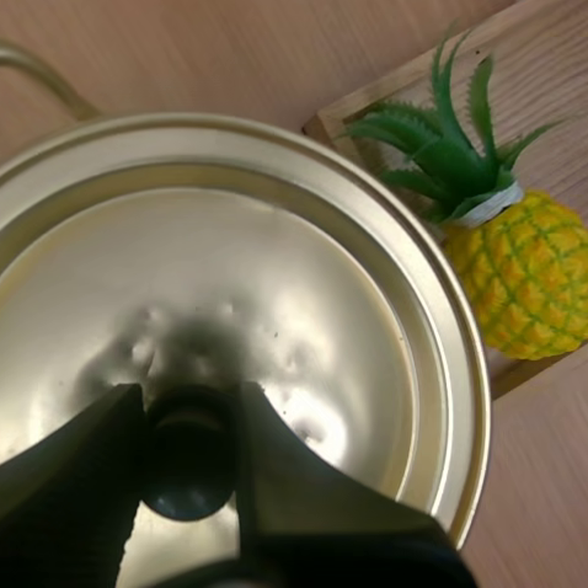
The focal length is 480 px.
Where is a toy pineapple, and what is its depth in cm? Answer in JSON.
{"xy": [534, 271], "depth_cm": 17.4}
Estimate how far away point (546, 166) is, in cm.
23.0
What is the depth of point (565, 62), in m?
0.227
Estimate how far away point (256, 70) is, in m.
0.220
